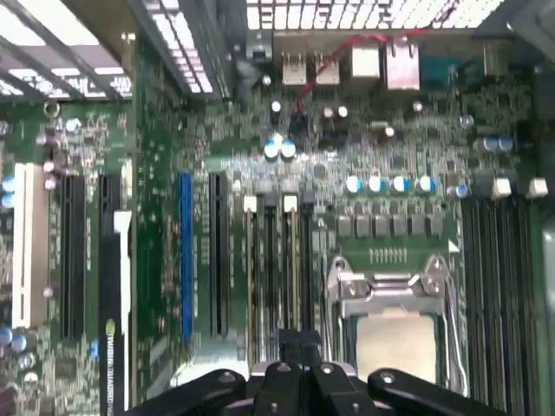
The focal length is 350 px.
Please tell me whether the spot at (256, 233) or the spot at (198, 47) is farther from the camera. spot at (256, 233)
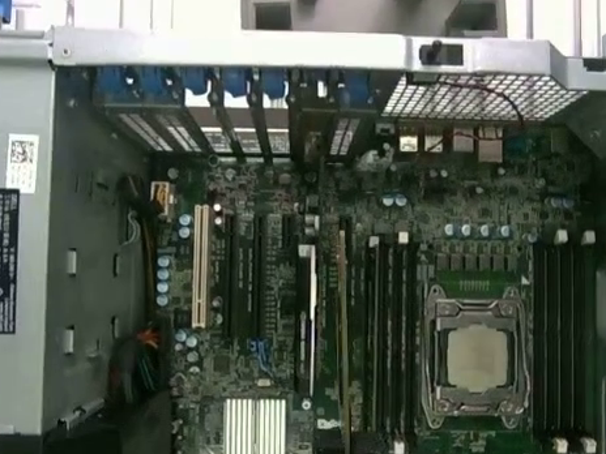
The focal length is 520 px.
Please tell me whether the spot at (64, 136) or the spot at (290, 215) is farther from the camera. spot at (290, 215)
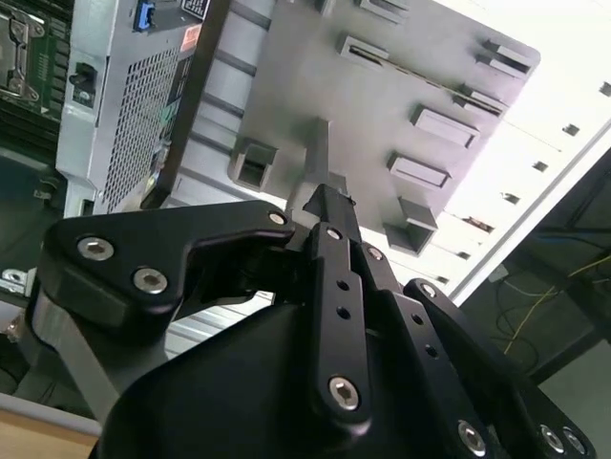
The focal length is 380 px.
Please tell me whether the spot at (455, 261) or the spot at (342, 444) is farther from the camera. spot at (455, 261)
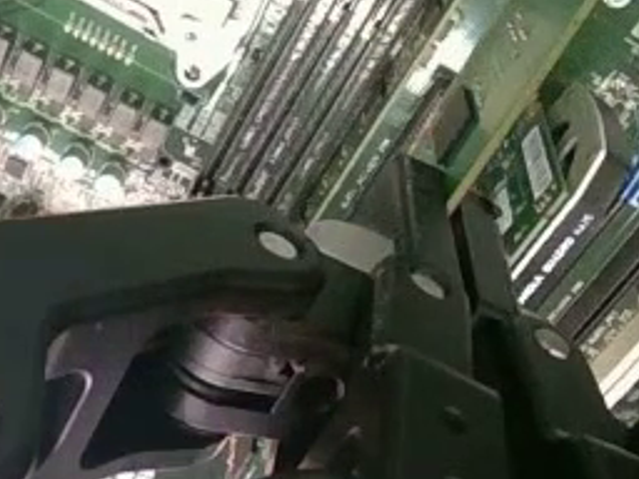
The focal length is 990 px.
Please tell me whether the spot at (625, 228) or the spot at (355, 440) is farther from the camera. spot at (625, 228)
